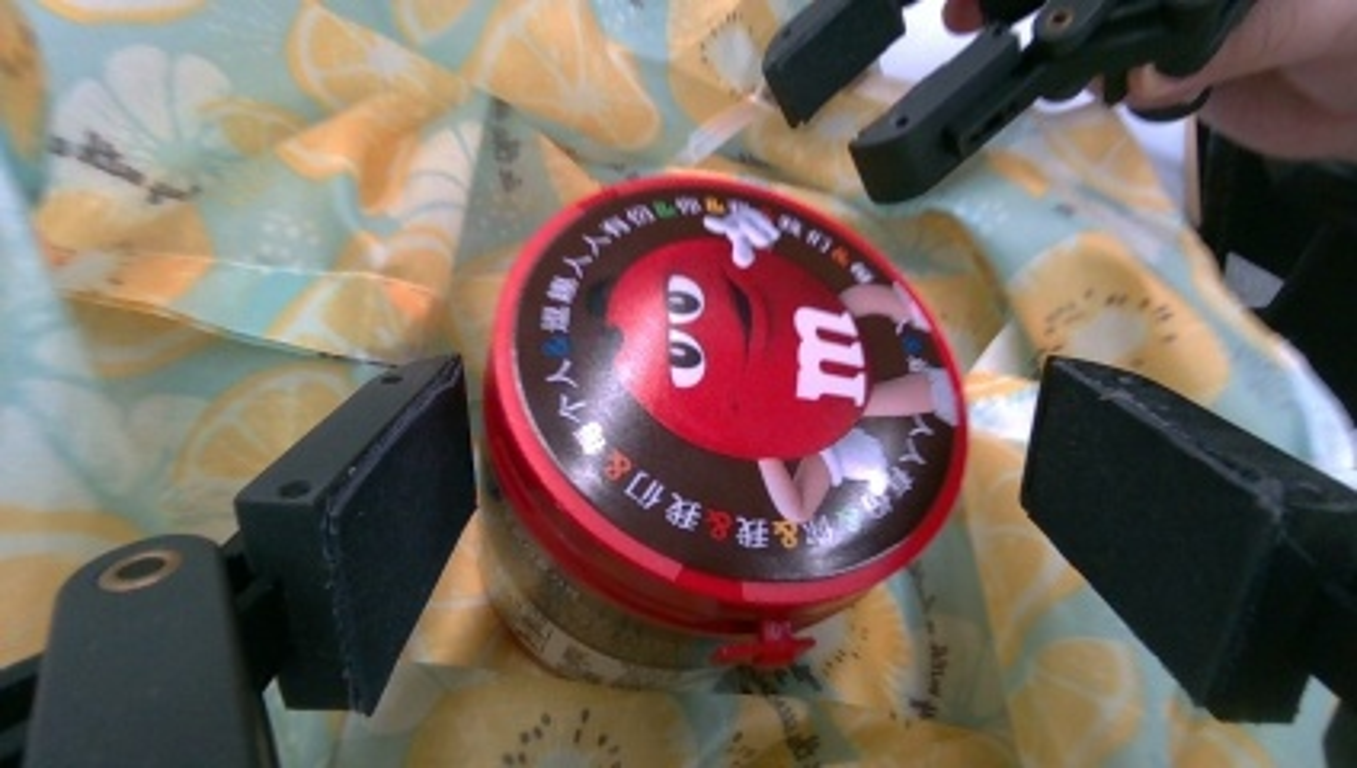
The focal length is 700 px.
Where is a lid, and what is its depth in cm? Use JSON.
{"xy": [728, 430], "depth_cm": 8.2}
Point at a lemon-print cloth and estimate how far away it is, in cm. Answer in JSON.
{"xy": [296, 164], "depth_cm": 12.1}
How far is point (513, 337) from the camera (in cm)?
8.3
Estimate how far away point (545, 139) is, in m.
0.153
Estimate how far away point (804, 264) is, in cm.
10.0
